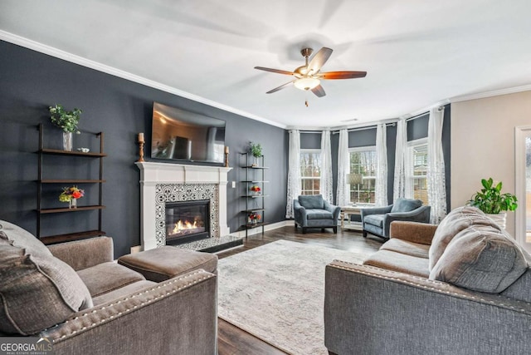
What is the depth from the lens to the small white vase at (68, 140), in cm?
282.0
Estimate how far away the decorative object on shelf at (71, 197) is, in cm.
279.9
